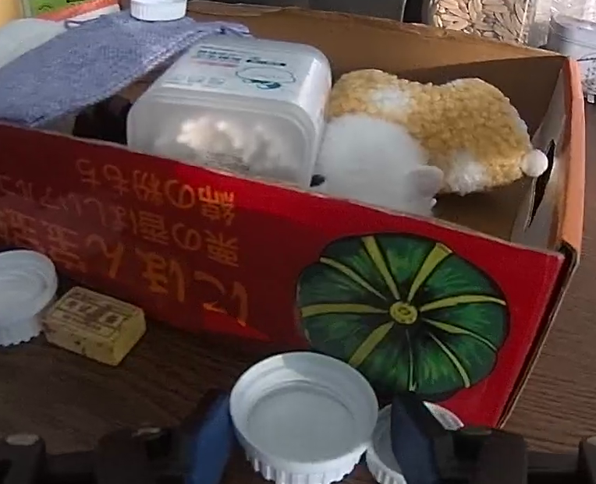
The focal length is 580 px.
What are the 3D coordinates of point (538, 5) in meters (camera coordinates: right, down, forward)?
(0.230, -0.231, 0.493)

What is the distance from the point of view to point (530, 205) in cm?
24.0

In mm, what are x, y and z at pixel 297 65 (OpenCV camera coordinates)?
(0, -67, 215)

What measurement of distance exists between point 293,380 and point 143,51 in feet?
0.48

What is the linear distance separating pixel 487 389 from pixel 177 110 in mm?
130

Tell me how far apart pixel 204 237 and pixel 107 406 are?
63 millimetres

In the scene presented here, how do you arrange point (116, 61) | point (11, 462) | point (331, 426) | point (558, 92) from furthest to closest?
point (558, 92), point (116, 61), point (331, 426), point (11, 462)

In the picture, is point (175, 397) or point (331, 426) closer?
point (331, 426)

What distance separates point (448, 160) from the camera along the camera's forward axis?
250 millimetres

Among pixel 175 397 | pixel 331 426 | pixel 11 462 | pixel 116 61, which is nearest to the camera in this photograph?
pixel 11 462

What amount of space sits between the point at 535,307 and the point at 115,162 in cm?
12.5

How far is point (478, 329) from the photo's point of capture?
146 mm

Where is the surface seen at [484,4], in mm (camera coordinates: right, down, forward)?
(168, -219, 480)

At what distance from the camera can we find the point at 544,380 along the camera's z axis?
0.616 feet

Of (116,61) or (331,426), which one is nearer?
(331,426)

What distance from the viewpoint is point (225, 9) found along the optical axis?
374mm

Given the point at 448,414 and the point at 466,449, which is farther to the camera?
the point at 448,414

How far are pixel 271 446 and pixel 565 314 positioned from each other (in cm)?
14.3

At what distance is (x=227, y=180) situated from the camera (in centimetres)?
15.4

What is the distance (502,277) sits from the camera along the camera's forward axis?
13.5 cm

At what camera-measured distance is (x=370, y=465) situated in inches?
5.75

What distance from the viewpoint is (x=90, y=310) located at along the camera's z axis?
195mm

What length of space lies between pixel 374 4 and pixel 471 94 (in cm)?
31.0
